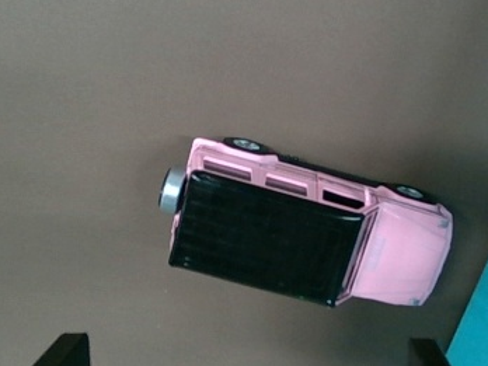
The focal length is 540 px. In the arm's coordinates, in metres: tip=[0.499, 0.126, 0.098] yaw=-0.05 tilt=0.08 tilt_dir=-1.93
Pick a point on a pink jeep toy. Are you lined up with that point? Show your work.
Pink jeep toy: at (265, 219)
Spot straight below the gripper: (265, 268)
Offset right in the picture ≈ 0.001 m
Offset up in the picture ≈ 0.022 m
Picture right, in the arm's axes = (cos(yaw), sin(yaw)) = (cos(-0.05), sin(-0.05)) = (0.999, -0.050)
Picture up, in the arm's axes = (-sin(yaw), cos(yaw)) = (0.050, 0.999)
Move = offset right × picture right + offset up × picture up = 0.001 × (0.999, -0.050) + 0.022 × (0.050, 0.999) = (0.002, 0.022) m
New position = tip + move = (0.499, 0.126) + (0.002, 0.022) = (0.501, 0.148) m
Distance to move = √(0.002² + 0.022²) = 0.022 m
Lined up (within 0.02 m)? 0.022 ≥ 0.02, so no
